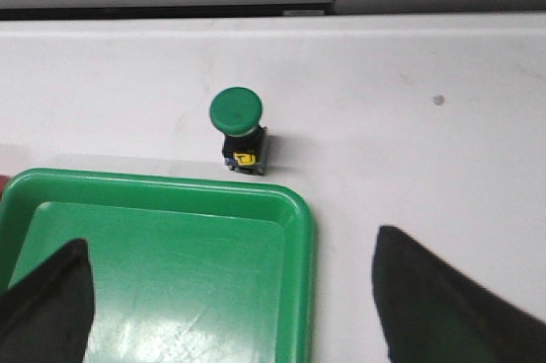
Query: which direction should the gripper slide sideways so it gets closer to the green tray near [202, 263]?
Result: Left
Query: Relative to the green cap near [235, 108], where is the green tray near [202, 263] along the camera's left/right, up/down and forward/back axes? (in centimeters)
Result: Left: 2.4 cm, then down: 11.7 cm, then forward: 2.8 cm
